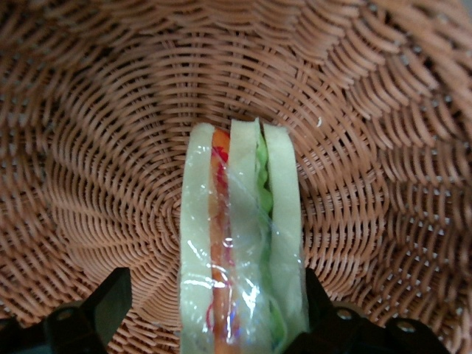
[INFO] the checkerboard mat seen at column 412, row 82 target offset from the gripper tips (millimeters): not in the image
